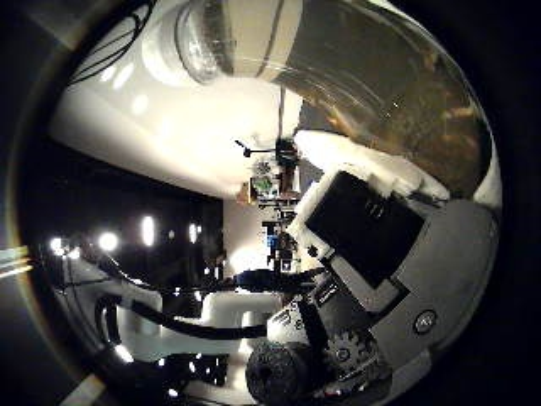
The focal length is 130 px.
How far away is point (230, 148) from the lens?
4.582ft

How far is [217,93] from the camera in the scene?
66.5 centimetres

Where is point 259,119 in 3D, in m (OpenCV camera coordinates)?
(-0.074, -0.661, 0.949)

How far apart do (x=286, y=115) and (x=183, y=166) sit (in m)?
1.81

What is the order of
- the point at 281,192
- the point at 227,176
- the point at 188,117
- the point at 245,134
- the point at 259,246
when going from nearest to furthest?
the point at 188,117 < the point at 245,134 < the point at 281,192 < the point at 227,176 < the point at 259,246

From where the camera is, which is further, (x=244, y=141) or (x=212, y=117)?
(x=244, y=141)

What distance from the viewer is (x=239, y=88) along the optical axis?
64.3cm

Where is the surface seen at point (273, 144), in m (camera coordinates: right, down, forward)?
(0.048, -0.603, 1.336)

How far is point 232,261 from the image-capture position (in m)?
5.62

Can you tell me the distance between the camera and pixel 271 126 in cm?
102.9

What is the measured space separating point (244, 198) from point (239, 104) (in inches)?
76.28

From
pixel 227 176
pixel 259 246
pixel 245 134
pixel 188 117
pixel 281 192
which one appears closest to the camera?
pixel 188 117

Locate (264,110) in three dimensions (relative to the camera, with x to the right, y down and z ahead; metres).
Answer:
(-0.030, -0.673, 0.853)

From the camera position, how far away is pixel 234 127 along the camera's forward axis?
1046mm

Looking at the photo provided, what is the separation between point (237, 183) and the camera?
293.7 cm

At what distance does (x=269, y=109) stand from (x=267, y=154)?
0.73 meters

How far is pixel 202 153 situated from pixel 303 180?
1350 mm

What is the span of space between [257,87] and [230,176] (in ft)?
6.40

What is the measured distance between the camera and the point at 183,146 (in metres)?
1.28

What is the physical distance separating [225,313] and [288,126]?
1.26 m

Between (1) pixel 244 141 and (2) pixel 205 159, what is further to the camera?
(2) pixel 205 159

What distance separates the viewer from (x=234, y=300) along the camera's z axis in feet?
1.02

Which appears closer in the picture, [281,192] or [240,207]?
[281,192]
